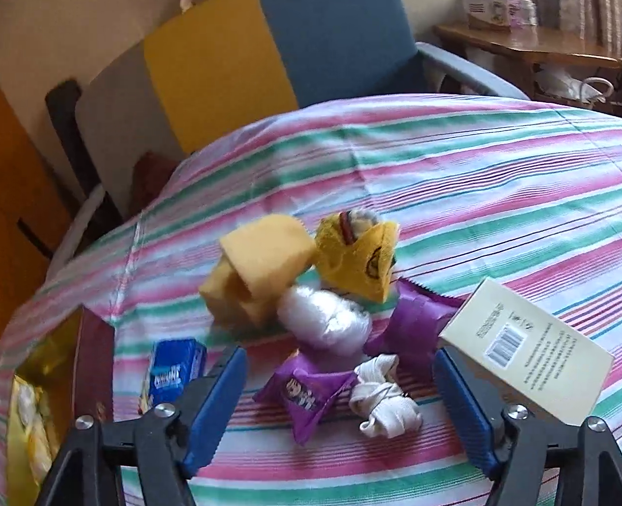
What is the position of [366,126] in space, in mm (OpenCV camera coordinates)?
(66, -156, 347)

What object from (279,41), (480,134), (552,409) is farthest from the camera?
(279,41)

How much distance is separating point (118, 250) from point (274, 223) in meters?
0.34

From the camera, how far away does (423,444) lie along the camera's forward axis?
0.15 m

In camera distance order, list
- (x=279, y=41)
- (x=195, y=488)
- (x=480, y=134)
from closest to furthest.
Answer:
(x=195, y=488) → (x=480, y=134) → (x=279, y=41)

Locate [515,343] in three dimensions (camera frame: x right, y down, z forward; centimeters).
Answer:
(10.5, 4.6, 12.5)

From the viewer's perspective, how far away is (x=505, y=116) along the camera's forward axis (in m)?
0.32

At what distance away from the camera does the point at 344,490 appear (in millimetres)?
145

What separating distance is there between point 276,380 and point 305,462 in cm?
6.1

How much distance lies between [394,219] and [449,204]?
56 millimetres

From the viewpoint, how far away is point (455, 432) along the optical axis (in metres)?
0.15

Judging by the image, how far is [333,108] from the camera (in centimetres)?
36.3

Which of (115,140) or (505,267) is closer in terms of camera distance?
(505,267)

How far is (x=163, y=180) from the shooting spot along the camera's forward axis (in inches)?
32.26

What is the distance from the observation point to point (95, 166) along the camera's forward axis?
2.613ft

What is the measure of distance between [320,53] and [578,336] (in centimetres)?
82.0

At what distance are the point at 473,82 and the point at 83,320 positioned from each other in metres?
0.73

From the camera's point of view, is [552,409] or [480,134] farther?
[480,134]

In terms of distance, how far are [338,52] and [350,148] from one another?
0.53 metres

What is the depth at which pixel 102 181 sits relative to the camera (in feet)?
2.71

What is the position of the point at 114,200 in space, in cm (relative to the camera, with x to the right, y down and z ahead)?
(-67.5, -18.6, 87.0)

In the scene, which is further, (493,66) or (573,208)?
(493,66)

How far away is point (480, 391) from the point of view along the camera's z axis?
74 millimetres
